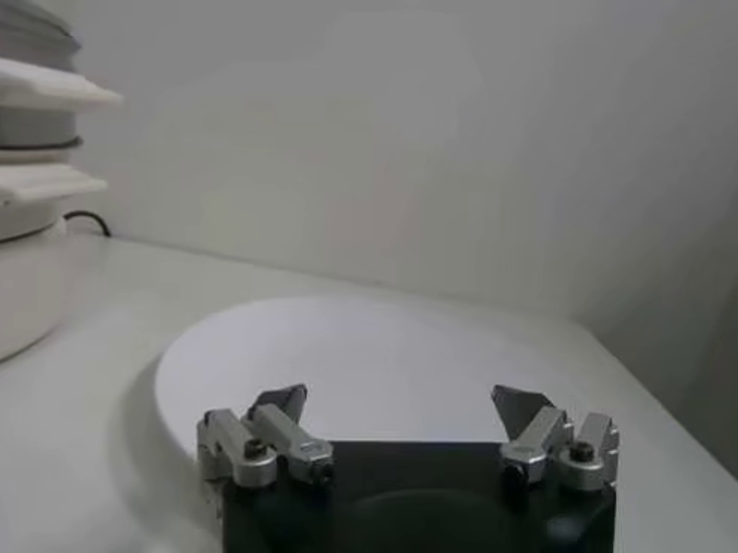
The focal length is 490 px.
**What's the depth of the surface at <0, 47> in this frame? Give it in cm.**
Looks like 28.1 centimetres.

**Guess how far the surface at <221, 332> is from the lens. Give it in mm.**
That's 394 millimetres.

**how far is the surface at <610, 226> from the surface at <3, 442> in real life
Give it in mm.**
About 632 millimetres.

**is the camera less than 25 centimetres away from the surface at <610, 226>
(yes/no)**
no

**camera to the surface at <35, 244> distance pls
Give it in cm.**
34.2 centimetres from the camera.

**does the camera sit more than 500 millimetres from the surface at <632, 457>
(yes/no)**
no

